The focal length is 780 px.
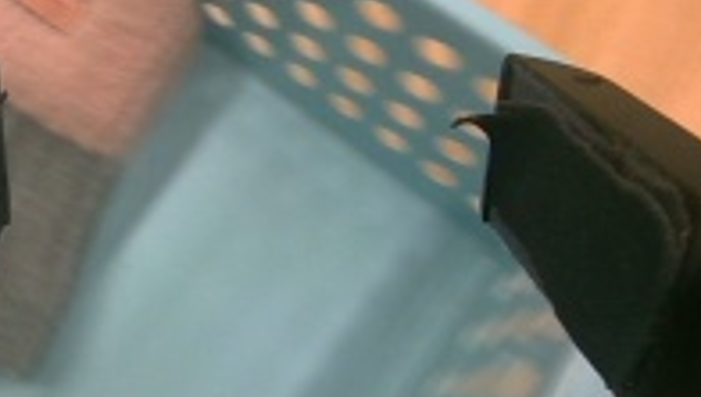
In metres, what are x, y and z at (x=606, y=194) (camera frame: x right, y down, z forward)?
(0.026, -0.001, 0.086)

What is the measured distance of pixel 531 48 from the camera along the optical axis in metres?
0.155

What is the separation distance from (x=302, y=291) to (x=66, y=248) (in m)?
0.066

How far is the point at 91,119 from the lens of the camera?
0.197m

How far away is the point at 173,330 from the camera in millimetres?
212

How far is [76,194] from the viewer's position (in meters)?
0.204

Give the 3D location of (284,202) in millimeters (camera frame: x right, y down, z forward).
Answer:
(-20, 1, 226)

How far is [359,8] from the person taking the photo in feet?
0.559

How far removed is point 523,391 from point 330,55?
9.0 centimetres

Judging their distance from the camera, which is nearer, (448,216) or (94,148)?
(94,148)

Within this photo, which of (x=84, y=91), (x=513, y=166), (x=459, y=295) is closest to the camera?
(x=513, y=166)

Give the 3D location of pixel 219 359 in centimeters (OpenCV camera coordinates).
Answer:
(-3.6, 4.3, 21.2)

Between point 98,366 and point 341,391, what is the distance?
0.065 meters

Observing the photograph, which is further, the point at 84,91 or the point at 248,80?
the point at 248,80

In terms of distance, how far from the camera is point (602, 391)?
0.139 metres

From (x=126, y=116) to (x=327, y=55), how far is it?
2.18 inches

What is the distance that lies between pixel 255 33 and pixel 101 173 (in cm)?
5.7

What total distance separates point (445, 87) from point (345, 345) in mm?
79

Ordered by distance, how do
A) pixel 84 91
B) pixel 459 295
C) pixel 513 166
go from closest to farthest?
pixel 513 166
pixel 84 91
pixel 459 295

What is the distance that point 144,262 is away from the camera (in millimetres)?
216

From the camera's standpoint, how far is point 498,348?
18.0 centimetres

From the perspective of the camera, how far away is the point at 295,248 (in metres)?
0.223

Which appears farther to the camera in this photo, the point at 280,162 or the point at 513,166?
the point at 280,162
